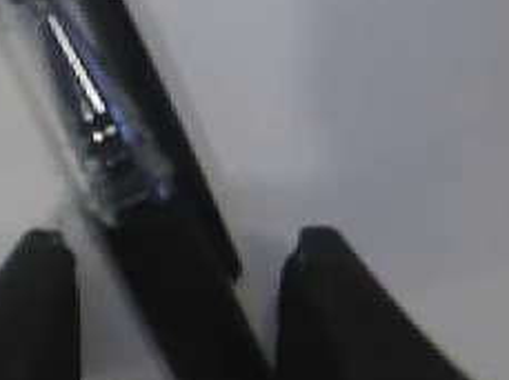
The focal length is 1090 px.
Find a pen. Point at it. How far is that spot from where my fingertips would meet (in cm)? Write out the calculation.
Where the fingertips would meet: pixel (171, 260), depth ~ 12.1 cm
Pen: pixel (78, 43), depth ~ 11.9 cm
Ahead = object depth - fingertip depth = 11.9 - 12.1 = -0.2 cm
Right of the fingertips ~ -1.0 cm
Down from the fingertips ~ -2.4 cm
Total distance = sqrt(ahead**2 + right**2 + down**2) = sqrt((-0.2)**2 + (-1.0)**2 + (-2.4)**2) = 2.6 cm
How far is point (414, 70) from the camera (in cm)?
13.3
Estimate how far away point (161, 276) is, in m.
0.120
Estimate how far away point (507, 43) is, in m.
0.136
